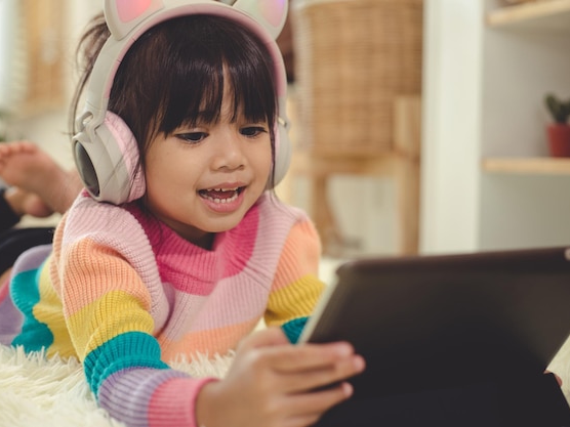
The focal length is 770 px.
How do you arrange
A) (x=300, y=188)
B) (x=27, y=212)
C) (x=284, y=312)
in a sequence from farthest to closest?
(x=300, y=188) > (x=27, y=212) > (x=284, y=312)

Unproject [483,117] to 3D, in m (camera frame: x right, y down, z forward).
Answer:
(0.44, -0.21, 1.69)

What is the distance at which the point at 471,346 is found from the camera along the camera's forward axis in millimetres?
581

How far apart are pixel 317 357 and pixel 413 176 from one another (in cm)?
154

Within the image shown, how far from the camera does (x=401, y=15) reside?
6.33 ft

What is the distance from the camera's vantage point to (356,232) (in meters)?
2.79

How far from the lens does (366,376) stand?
54 cm

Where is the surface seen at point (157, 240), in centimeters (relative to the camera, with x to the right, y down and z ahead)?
(-14, 3, 83)

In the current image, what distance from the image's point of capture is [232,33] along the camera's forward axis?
2.56ft

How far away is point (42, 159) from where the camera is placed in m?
1.20

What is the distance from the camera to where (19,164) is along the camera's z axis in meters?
1.20

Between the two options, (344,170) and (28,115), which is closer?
(344,170)

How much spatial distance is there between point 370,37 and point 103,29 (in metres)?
1.19

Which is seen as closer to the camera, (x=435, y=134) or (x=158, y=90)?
(x=158, y=90)

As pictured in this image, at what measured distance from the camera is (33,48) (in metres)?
5.02

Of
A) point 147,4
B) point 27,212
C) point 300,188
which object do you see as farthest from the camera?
point 300,188

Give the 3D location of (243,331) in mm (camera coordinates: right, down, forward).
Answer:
(-49, 139, 903)

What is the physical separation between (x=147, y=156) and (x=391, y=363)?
0.35m

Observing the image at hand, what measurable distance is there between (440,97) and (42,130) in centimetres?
379

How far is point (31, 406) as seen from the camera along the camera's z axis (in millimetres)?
655

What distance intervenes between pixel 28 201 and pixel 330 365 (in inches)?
34.9

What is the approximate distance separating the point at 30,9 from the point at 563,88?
4149 mm

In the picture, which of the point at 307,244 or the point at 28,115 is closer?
the point at 307,244
